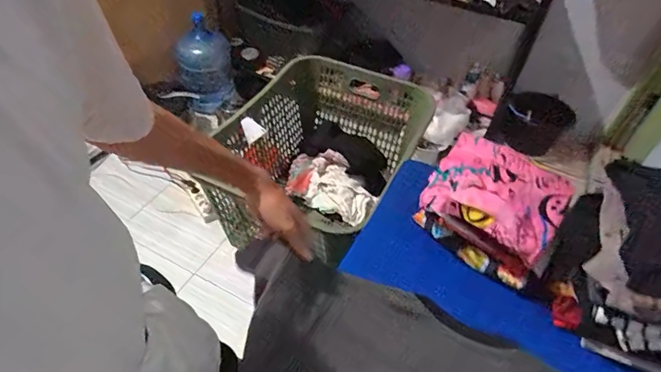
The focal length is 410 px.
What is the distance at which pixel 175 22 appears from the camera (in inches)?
78.25

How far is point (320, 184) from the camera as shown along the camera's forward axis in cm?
115.9

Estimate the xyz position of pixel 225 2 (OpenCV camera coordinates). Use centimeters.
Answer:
(-56.4, -98.5, 217.9)

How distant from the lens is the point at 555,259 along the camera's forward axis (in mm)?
627

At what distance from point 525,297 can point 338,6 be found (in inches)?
63.76

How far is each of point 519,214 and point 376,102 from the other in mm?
633

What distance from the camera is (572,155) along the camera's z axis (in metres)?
2.111

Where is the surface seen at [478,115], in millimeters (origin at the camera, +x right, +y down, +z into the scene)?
(760, -362, 2085)

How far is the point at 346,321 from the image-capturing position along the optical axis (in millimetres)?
583

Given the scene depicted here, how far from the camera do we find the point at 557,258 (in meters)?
0.624

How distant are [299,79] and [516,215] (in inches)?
34.63

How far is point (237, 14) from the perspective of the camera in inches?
86.93

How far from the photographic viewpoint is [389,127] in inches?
46.89

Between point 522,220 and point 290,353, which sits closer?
point 290,353

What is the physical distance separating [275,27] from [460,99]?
3.394 ft

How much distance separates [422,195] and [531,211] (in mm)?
165

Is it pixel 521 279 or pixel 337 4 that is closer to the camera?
pixel 521 279

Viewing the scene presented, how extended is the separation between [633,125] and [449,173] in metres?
1.821

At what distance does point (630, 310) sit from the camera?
49.9cm

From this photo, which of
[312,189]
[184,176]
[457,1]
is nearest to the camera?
[184,176]

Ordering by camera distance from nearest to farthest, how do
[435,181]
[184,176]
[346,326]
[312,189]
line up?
1. [184,176]
2. [346,326]
3. [435,181]
4. [312,189]

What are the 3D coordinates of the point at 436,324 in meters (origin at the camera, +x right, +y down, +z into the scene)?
(0.153, 0.201, 0.587)

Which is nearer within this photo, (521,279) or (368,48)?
(521,279)
